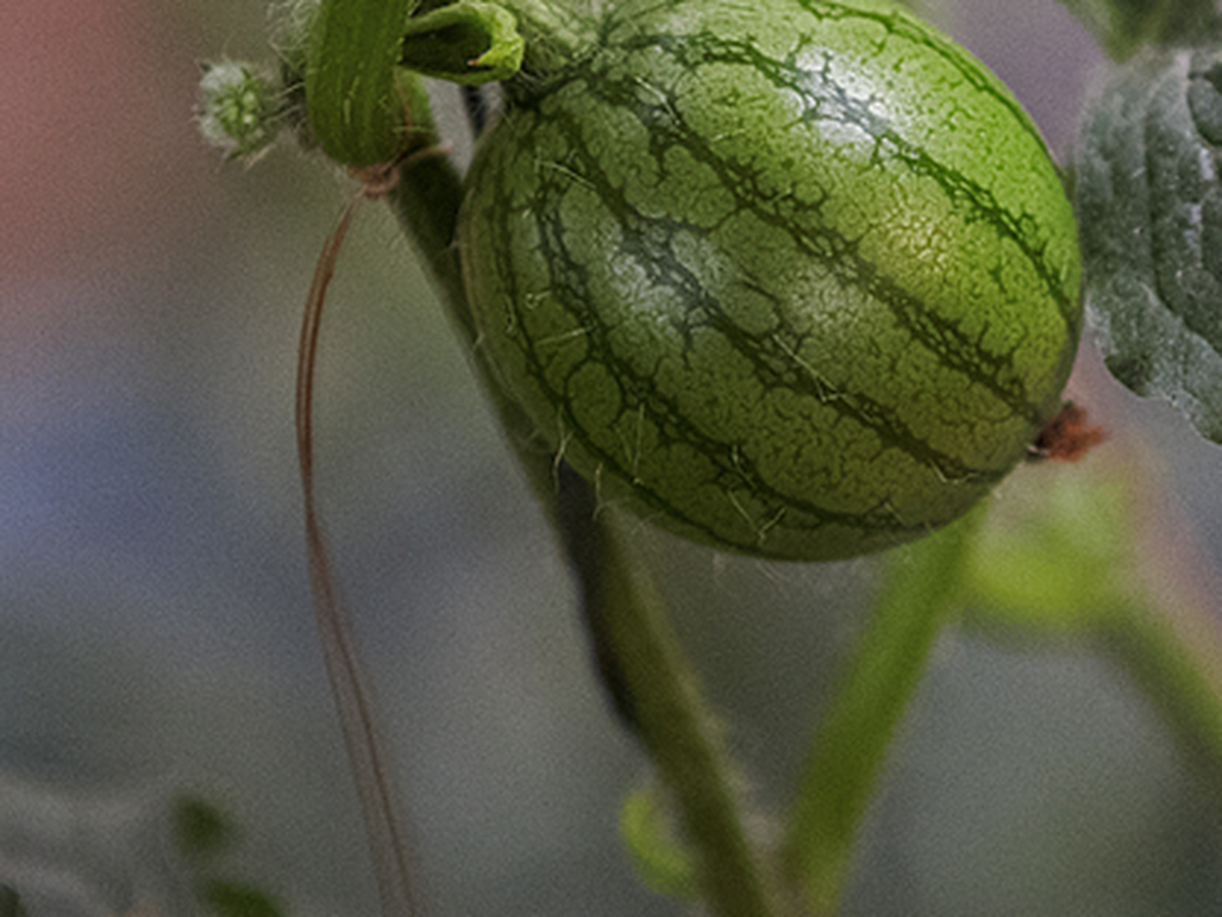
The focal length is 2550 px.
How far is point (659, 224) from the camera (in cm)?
20.4
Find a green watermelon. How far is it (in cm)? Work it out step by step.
Position in the image: (774, 265)
Edge pixels: (509, 113), (1044, 418)
Apparent size = √((1044 - 509)² + (418 - 113)²) = 616 px
Physical size ≈ 5.0 cm
Distance from the camera = focal length × physical size / apparent size = 2550 × 5.0 / 616 = 20.7 cm
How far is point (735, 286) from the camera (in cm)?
20.3
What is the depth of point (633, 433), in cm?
20.7
